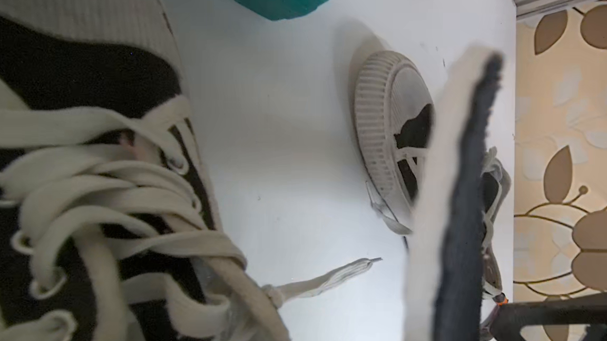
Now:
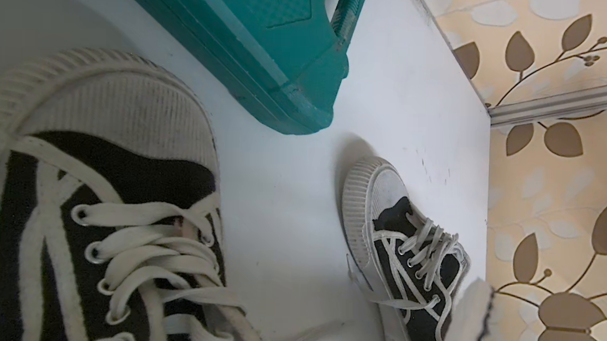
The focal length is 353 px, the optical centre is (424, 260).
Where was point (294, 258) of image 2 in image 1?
[305, 188]
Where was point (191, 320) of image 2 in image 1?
[166, 281]
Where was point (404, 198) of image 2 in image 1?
[429, 106]
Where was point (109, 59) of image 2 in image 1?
out of view
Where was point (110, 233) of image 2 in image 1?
[15, 159]
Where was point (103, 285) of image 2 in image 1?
[20, 240]
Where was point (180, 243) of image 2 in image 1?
[134, 170]
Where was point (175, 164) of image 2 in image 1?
[109, 50]
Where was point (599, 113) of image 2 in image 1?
out of view
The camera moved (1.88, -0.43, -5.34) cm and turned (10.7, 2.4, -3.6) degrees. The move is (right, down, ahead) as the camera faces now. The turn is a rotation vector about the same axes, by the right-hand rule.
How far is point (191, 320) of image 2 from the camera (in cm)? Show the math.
In image 1: (166, 281)
Lens distortion: small
With the camera's turn undone = (166, 281) rotated by (-10.7, -2.4, 3.6) degrees = (133, 333)
Parallax in x = 133 - 191 = -58 px
Pixels from centre = 133 - 424 = -291 px
Depth = (focal length * move right - pixels from centre * move ahead) / parallax = (353 * 1.88 - (-291) * (-5.34)) / (-58) = (663.64 - 1553.94) / (-58) = -890.3 / (-58) = 15.3 cm
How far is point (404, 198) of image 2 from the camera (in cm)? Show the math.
In image 1: (429, 106)
Lens distortion: small, but non-square pixels can throw off triangulation
Depth ~ 39.0 cm
